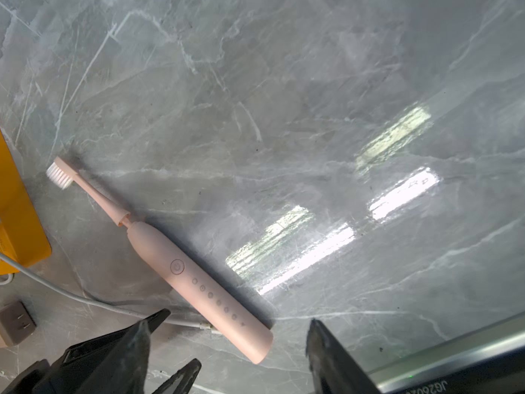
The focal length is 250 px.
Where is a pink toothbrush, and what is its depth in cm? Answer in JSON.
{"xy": [238, 324], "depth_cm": 18.7}
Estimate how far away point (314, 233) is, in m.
0.171
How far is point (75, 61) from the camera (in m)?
0.194
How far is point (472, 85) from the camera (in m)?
0.125
